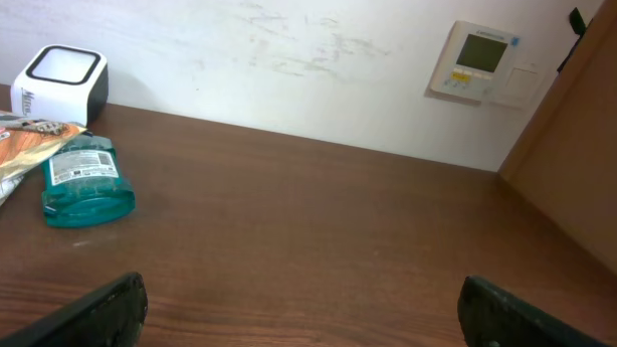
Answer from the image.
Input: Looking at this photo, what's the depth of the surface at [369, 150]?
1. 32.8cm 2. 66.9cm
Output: 2
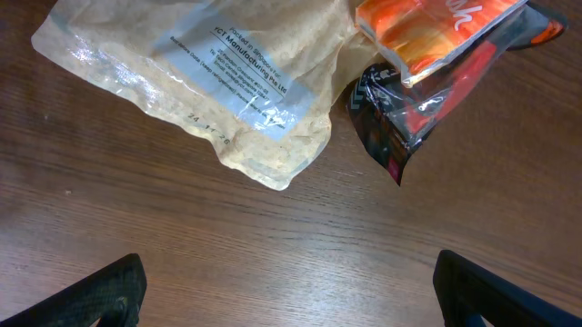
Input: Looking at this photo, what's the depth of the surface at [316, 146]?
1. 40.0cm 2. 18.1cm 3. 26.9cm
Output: 2
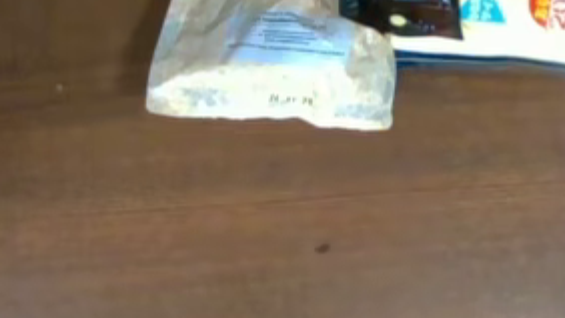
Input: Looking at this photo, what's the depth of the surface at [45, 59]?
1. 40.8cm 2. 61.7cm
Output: 1
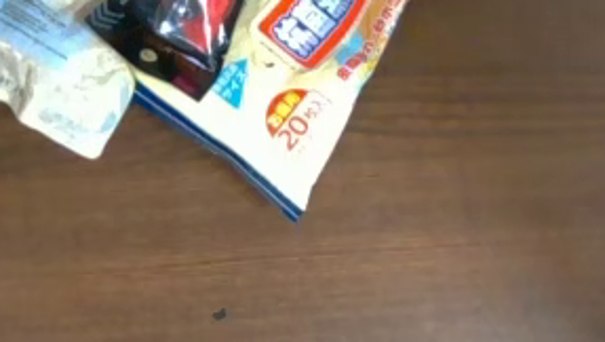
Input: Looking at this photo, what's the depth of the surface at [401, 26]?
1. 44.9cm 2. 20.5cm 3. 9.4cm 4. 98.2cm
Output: 1
